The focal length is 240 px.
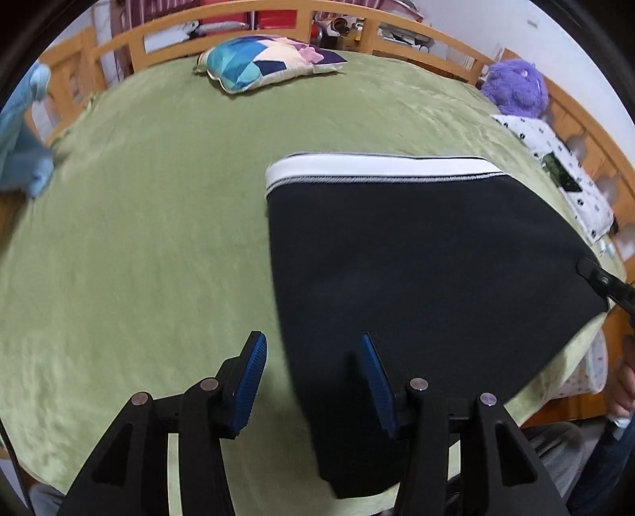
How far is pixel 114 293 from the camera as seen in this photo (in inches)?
7.74

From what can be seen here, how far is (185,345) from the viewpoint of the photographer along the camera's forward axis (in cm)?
18.6

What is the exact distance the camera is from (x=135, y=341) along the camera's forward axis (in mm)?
180

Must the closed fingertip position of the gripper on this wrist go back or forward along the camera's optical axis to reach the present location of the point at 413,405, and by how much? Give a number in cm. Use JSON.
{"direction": "back", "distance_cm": 6.1}

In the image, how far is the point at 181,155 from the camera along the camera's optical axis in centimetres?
30.2

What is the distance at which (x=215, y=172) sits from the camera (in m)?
0.287

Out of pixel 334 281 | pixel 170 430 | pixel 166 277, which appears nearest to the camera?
pixel 170 430

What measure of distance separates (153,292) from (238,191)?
0.151 meters

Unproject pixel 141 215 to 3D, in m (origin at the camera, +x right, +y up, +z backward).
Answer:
(-0.216, 0.075, -0.245)

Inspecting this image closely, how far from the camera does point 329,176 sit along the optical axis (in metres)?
0.228

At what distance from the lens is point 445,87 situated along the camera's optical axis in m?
0.671

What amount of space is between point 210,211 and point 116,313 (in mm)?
155

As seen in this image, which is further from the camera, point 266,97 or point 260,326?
point 266,97

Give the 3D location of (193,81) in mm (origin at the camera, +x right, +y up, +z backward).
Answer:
(-340, 551, -463)

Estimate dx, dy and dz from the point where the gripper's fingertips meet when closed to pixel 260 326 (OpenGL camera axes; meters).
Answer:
(-0.045, -0.008, -0.072)

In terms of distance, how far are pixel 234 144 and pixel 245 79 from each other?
0.737 ft

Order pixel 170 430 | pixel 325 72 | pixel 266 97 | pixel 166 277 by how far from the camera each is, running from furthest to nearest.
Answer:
pixel 325 72, pixel 266 97, pixel 166 277, pixel 170 430

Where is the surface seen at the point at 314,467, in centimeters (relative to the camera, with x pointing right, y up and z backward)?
(0.1, -15.4, -15.2)

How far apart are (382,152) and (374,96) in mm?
275

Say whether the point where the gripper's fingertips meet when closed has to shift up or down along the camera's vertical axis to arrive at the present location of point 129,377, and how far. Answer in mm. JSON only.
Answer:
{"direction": "down", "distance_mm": 59}

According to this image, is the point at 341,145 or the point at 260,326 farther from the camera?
the point at 341,145

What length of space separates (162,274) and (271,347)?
133 millimetres

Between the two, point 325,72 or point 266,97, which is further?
point 325,72

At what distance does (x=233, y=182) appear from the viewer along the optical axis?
280mm

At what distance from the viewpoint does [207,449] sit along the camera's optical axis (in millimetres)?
48

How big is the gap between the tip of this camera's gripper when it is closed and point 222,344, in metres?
0.100

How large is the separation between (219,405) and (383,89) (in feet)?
2.443
